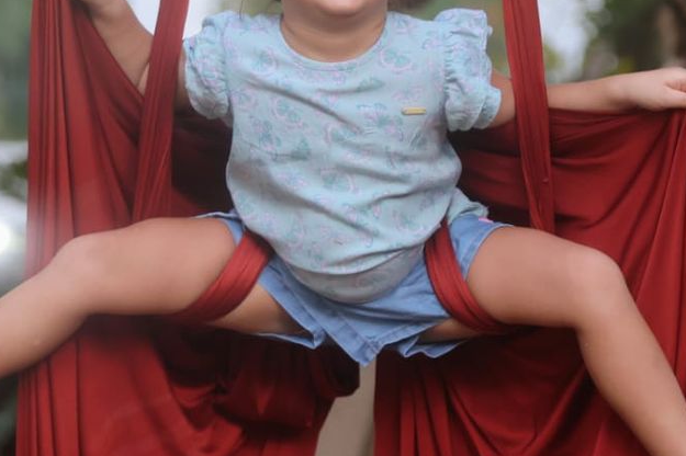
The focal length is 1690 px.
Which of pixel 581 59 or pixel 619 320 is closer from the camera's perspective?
pixel 619 320

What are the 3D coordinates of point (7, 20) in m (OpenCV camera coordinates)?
(-2.86, -1.77, 14.35)

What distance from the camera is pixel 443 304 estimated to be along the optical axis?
2717 millimetres

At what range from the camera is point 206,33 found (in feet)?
9.28

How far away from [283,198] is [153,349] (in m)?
0.35

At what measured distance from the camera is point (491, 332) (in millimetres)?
2750

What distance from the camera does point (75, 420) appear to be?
2.74m

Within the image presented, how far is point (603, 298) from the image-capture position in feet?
8.46

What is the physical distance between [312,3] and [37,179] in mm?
539

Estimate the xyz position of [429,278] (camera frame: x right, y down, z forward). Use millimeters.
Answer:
(141, 83, 2743)

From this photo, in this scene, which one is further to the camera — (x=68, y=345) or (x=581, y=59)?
(x=581, y=59)

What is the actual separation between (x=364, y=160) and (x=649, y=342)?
54 centimetres

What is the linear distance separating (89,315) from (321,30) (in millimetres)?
603

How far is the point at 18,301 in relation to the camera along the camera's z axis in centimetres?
264

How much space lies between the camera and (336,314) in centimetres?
279

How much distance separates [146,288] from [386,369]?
526mm

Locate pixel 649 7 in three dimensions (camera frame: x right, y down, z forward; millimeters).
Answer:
(1082, -782, 5944)

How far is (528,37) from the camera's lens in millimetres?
2671

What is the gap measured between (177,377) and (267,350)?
0.53 ft

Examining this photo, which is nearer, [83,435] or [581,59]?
[83,435]

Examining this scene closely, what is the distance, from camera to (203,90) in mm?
2798
